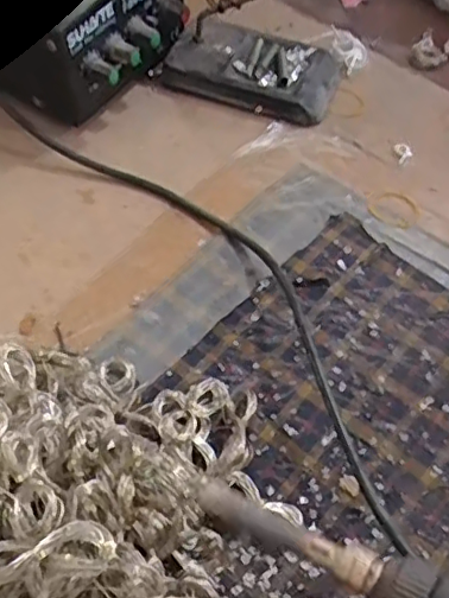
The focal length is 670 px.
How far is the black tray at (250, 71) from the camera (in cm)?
44.2
